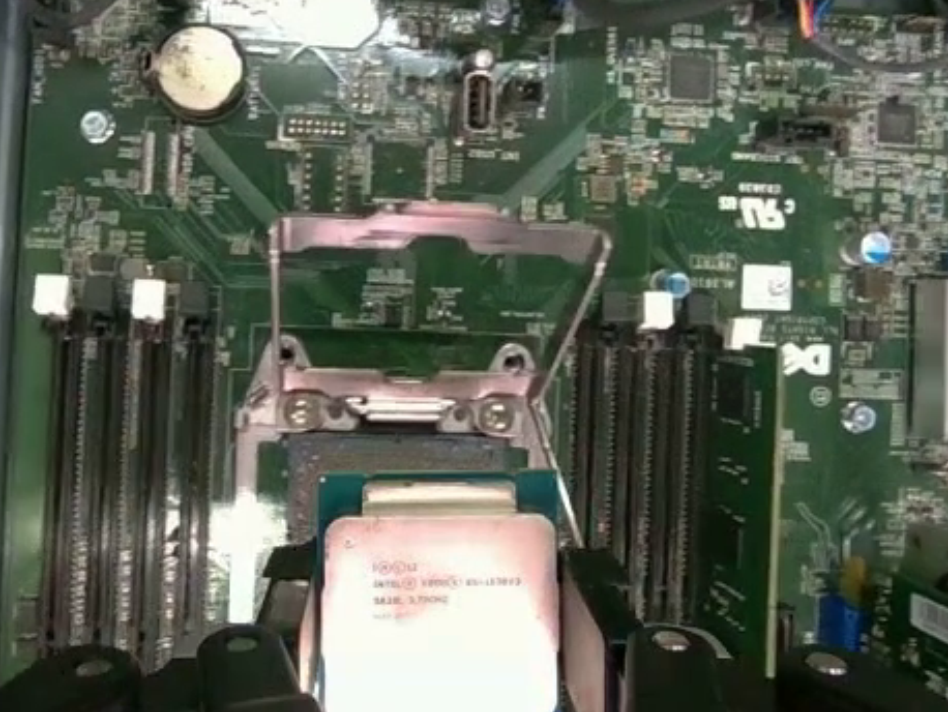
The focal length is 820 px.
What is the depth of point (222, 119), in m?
0.197
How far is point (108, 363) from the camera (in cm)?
18.9
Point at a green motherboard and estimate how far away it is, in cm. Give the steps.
Position in the image: (775, 187)
Edge pixels: (17, 317), (911, 317)
Size in the image = 911 - 17 = 894 px
Physical size ≈ 22.6 cm
Depth = focal length × physical size / size in the image = 820 × 22.6 / 894 = 20.7 cm
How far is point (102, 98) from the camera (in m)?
0.194
